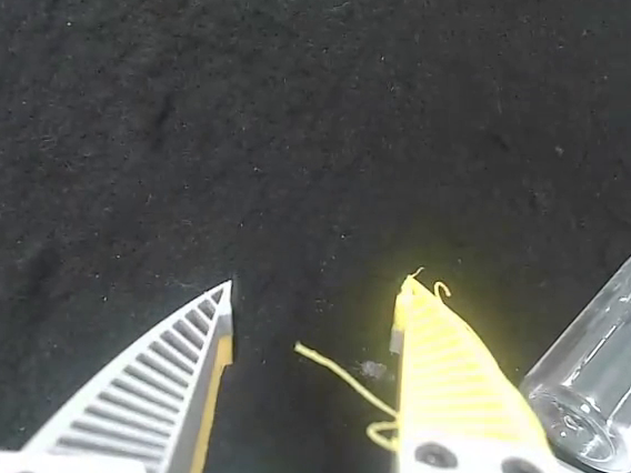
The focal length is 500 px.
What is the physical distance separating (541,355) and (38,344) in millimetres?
184

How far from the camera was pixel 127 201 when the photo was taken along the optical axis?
0.18 m

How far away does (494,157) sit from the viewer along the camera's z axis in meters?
0.22

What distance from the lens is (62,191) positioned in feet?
0.59

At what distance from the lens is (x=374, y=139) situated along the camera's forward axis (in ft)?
0.70

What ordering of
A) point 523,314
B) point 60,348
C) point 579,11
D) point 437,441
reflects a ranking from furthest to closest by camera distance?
point 579,11 → point 523,314 → point 60,348 → point 437,441

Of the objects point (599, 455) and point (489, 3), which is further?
point (489, 3)

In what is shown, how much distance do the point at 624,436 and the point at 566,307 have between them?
2.18 inches

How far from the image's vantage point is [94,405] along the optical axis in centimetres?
8.8

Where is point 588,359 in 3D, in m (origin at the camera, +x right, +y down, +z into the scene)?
(0.097, 0.043, 0.185)

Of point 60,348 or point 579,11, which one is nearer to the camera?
point 60,348

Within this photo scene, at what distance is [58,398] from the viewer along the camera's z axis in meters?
0.16

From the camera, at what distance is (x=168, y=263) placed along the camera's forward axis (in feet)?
0.60

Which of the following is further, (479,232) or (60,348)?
(479,232)

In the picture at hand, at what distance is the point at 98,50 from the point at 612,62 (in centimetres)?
24.1

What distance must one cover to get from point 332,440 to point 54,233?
0.12m

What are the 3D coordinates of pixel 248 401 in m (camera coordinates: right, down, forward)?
(-0.023, 0.057, 0.176)

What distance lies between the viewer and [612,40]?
260 mm

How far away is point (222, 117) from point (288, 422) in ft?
0.39

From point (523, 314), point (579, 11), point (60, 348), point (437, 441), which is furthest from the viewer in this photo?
point (579, 11)

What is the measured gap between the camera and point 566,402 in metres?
0.18

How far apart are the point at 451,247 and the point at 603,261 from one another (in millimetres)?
69

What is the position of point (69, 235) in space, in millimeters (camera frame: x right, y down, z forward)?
(-87, 0, 176)
